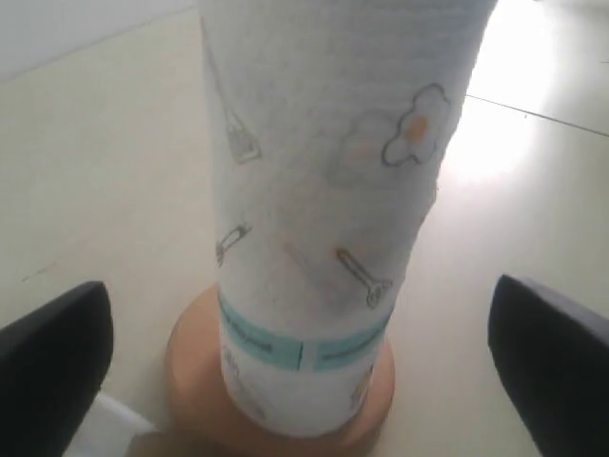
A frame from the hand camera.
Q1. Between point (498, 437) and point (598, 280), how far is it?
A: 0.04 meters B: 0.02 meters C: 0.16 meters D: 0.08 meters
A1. C

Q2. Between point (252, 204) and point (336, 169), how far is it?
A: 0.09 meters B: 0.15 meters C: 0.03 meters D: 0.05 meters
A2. C

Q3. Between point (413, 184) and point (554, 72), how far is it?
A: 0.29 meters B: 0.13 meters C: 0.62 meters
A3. C

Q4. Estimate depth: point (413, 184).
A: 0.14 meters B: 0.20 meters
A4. A

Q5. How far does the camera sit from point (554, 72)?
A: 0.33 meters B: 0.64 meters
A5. B

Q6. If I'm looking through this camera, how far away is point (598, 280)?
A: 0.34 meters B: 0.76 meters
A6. A

